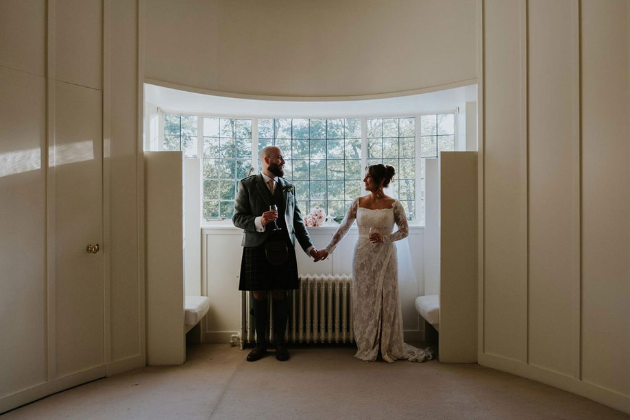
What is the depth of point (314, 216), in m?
4.090
